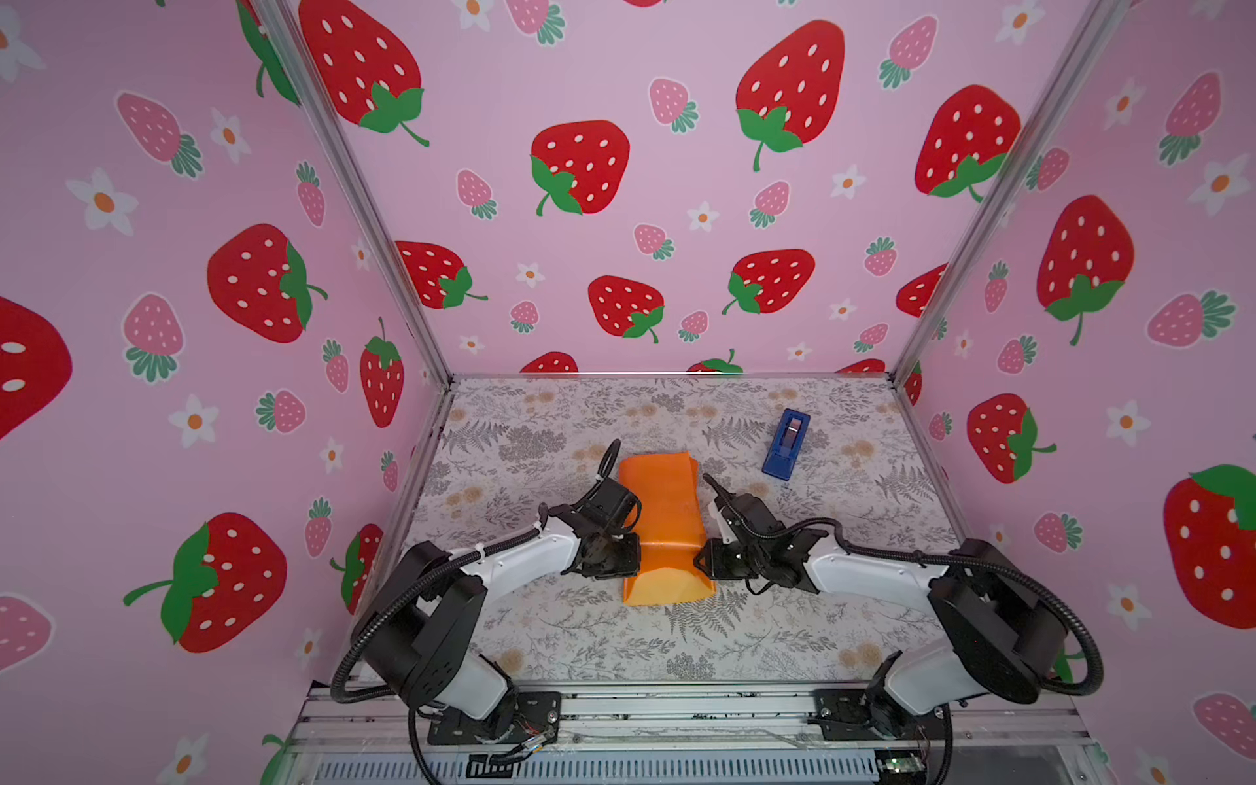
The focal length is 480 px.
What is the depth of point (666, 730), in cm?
74.5
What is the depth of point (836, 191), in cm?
92.2
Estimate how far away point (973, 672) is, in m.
0.47
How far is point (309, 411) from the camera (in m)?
0.77
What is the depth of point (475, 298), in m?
1.09
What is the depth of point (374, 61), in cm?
75.3
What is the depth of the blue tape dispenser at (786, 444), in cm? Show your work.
Edges: (774, 477), (798, 411)
Actual span ~ 15.9 cm
Span in the image = sqrt((798 - 774)**2 + (477 - 411)**2) = 70 px
Depth = focal length * actual span / span in the image = 480 * 15.9 / 70 = 109.0 cm
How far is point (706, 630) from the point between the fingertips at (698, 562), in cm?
11.7
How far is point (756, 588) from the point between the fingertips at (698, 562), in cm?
11.8
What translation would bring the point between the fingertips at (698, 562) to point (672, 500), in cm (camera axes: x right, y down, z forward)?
-4.6, -11.0, 2.8
